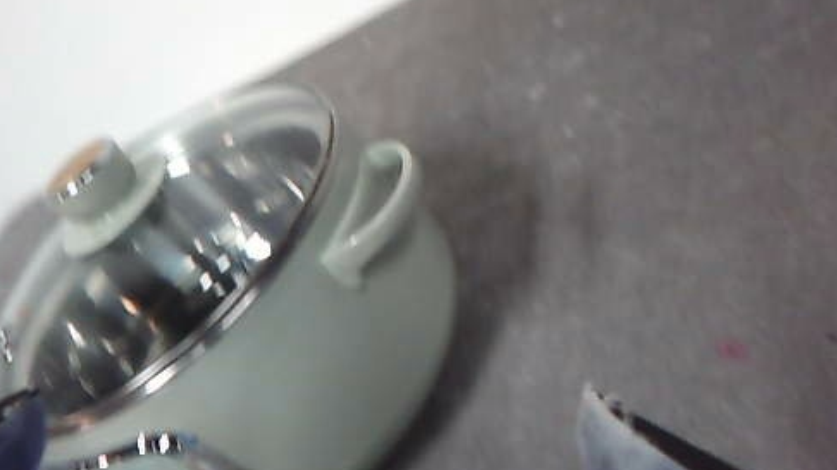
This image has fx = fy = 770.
The gripper's remaining advance to be level with the pot at column 224, row 322 is 17 cm.
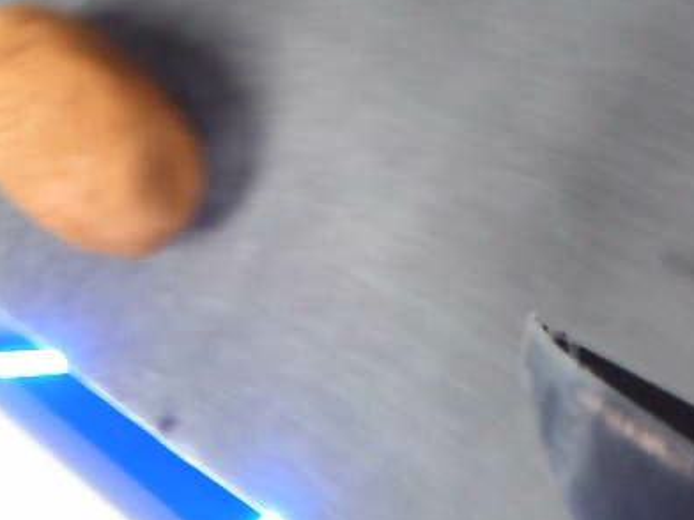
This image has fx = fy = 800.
The gripper's remaining advance to be level with the orange-brown potato at column 77, row 135 is 11 cm.
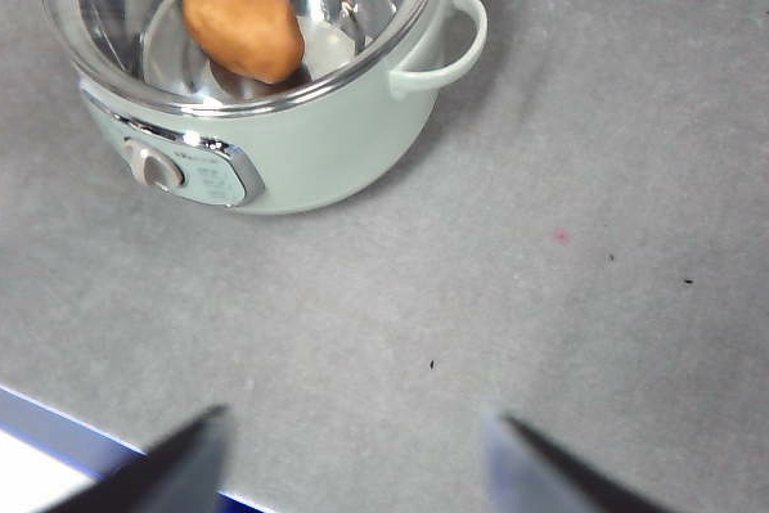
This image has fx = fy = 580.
The gripper's remaining advance to be level with the pot at column 205, row 134 is 22 cm.
